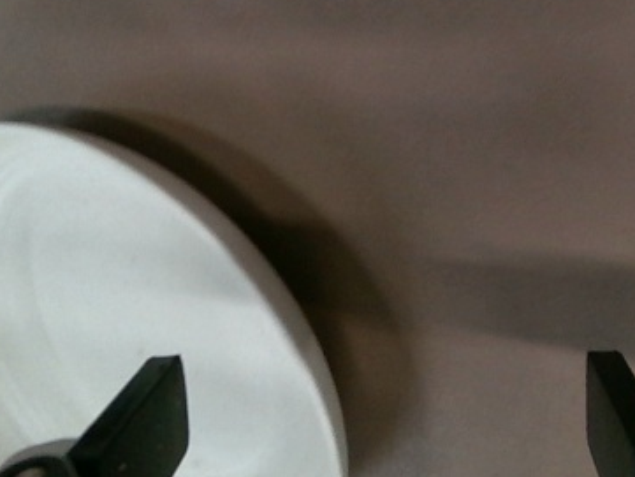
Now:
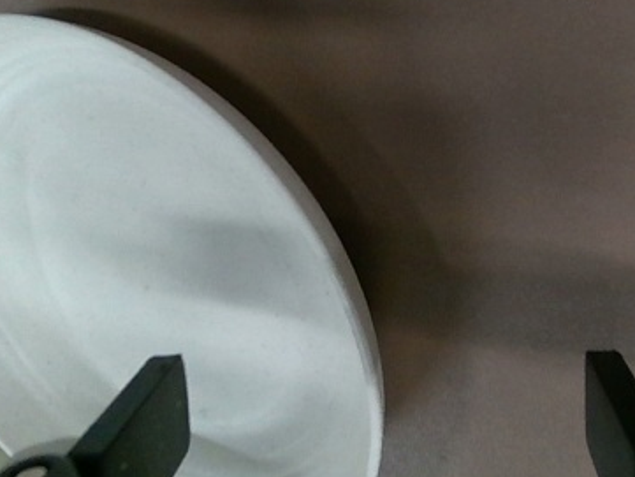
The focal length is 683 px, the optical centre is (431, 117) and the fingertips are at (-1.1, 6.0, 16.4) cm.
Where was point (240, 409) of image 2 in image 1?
[227, 460]
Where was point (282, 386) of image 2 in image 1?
[260, 442]
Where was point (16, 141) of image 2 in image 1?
[21, 220]
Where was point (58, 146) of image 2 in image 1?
[56, 224]
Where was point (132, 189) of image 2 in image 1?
[117, 254]
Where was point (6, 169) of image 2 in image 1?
[12, 244]
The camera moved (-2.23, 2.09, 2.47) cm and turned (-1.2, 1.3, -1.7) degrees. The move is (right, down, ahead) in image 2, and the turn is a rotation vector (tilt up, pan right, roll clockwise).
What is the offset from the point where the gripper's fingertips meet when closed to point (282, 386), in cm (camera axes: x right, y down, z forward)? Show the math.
In image 1: (260, 442)
Lens distortion: small
Corrected for the turn = (260, 442) rotated by (1.2, -1.3, 1.7) degrees = (236, 421)
Disparity in x = 236 - 282 = -46 px
Pixels from centre = 236 - 431 = -195 px
Depth = (focal length * move right - pixels from centre * move ahead) / disparity = (683 * (-2.23) - (-195) * 2.47) / (-46) = (-1523.09 - (-481.65)) / (-46) = -1041.44 / (-46) = 22.6 cm
Right of the camera = (x - centre x) * depth / focal length = (282 - 431) * 22.6 / 683 = -4.9 cm
Down from the camera = (y - centre y) * depth / focal length = (386 - 117) * 22.6 / 683 = 8.9 cm
Offset = (right, down, depth) - fingertips = (-4.9, 8.9, 22.6) - (-1.1, 6.0, 16.4) = (-3.8, 2.9, 6.2) cm
Is that point where the fingertips would close? no
